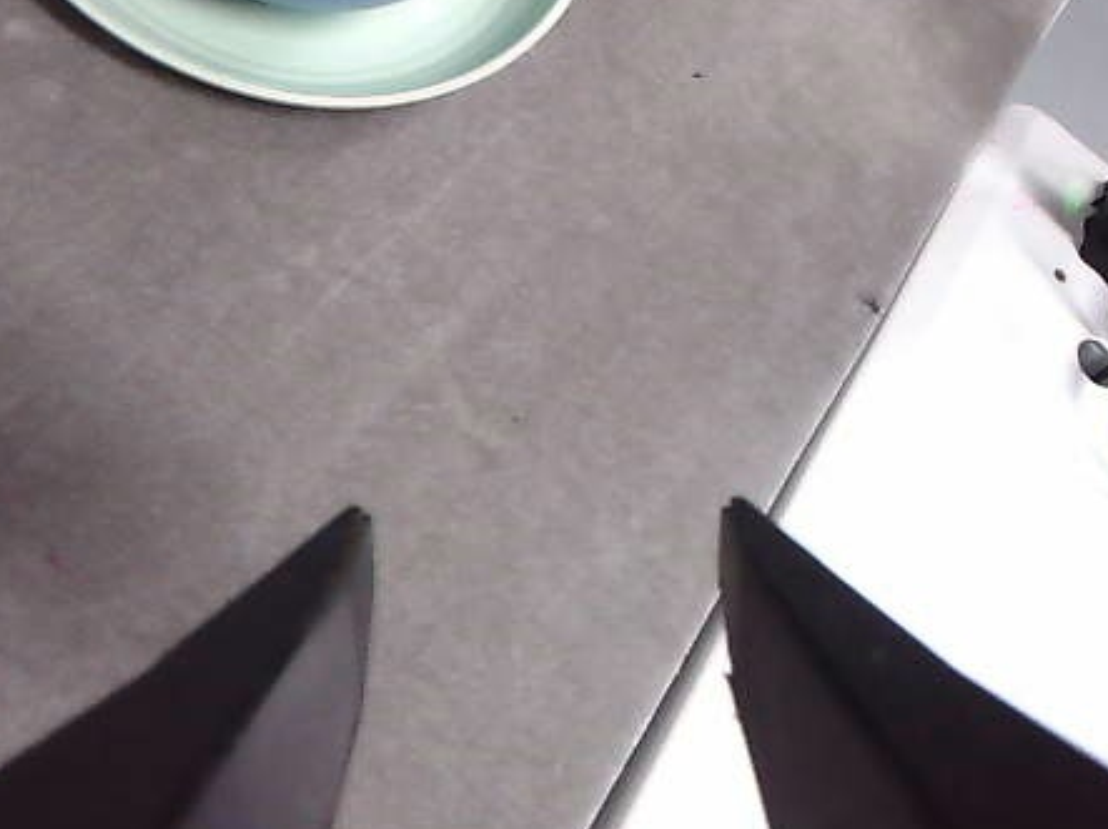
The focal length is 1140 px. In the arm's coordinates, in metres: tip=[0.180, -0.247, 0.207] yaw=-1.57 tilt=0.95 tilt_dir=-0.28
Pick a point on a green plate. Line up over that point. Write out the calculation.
Green plate: pixel (485, 13)
Where the gripper would land: (279, 768)
Error right in the image ≈ 0.039 m
Error up in the image ≈ 0.238 m
Image right, in the arm's axes = (cos(yaw), sin(yaw)) = (cos(-1.57), sin(-1.57)) = (0.001, -1.000)
Image up, in the arm's axes = (-sin(yaw), cos(yaw)) = (1.000, 0.001)
Move = error right × image right + error up × image up = 0.039 × (0.001, -1.000) + 0.238 × (1.000, 0.001) = (0.238, -0.039) m
New position = tip + move = (0.180, -0.247) + (0.238, -0.039) = (0.418, -0.286) m
Length of the move = √(0.238² + (-0.039)²) = 0.241 m
Lined up before moving (within 0.02 m)? 0.241 ≥ 0.02, so no
